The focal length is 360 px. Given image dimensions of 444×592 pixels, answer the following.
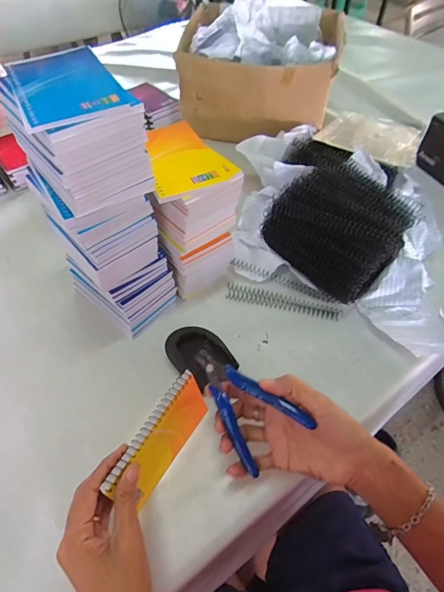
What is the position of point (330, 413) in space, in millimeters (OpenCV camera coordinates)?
(93, 102, 311)

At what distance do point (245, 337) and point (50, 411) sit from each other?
25.6 cm

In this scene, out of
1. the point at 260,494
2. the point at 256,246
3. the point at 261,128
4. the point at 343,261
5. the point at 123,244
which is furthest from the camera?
the point at 261,128

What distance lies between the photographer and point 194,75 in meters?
0.656

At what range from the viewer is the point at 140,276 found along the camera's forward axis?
453 millimetres

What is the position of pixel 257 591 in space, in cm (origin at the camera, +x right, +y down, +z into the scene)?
(4.9, 40.8, 48.8)

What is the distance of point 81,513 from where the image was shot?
0.287m

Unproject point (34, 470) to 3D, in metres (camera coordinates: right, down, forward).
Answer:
(-0.202, 0.188, 0.383)

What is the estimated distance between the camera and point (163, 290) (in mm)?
485

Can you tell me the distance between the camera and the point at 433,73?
3.439ft

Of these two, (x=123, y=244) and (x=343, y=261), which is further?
(x=343, y=261)

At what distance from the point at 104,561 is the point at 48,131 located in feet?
1.097

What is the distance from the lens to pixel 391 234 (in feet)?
1.541

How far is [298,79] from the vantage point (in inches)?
24.02

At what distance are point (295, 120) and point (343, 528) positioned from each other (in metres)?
0.682

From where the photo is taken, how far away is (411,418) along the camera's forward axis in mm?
1159

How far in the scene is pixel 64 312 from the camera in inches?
20.41

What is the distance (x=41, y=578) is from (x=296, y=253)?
0.452 m

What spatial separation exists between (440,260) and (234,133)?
1.461ft

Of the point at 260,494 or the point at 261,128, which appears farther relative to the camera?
the point at 261,128

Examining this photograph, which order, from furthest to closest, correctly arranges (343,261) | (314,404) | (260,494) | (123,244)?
(343,261) > (123,244) > (260,494) > (314,404)

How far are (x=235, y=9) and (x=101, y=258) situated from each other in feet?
1.820

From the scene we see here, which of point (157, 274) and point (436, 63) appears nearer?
point (157, 274)
